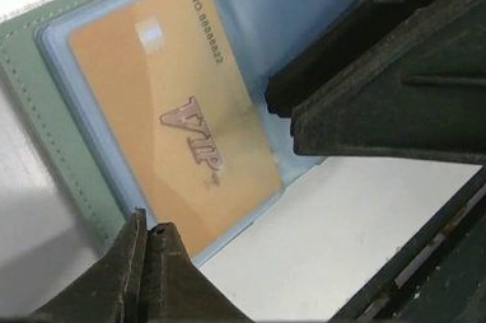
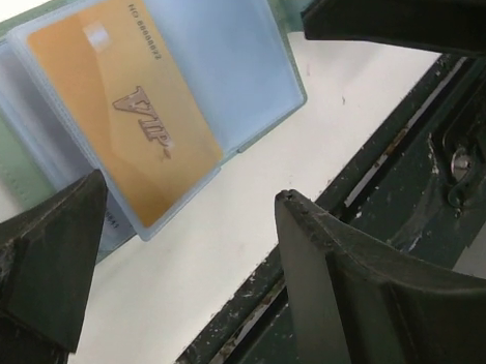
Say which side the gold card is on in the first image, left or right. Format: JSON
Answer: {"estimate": "left"}
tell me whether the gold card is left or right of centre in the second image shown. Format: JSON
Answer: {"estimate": "left"}
